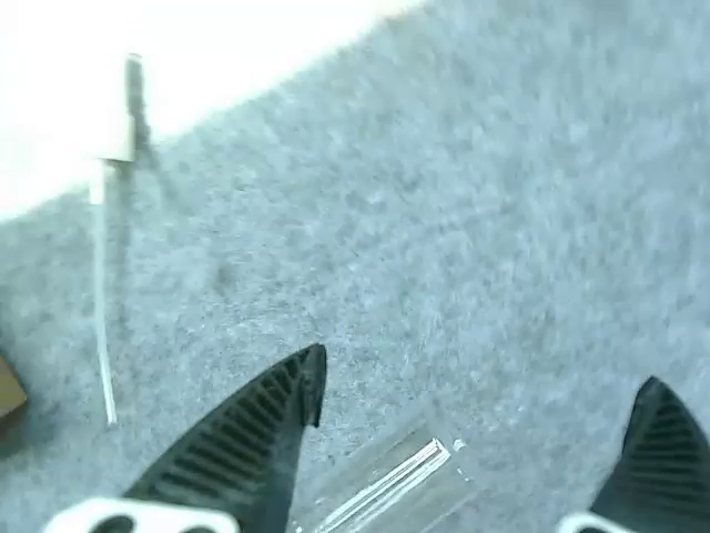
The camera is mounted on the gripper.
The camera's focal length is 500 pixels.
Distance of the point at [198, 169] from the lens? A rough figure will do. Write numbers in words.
Nineteen centimetres.

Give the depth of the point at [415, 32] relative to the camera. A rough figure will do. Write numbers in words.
Eighteen centimetres.

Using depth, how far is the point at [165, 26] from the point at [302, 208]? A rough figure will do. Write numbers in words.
Eight centimetres.

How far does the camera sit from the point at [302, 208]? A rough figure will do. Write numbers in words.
Twenty centimetres.

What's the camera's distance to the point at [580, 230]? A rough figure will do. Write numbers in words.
Twenty centimetres.

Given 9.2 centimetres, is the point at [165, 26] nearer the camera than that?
No.

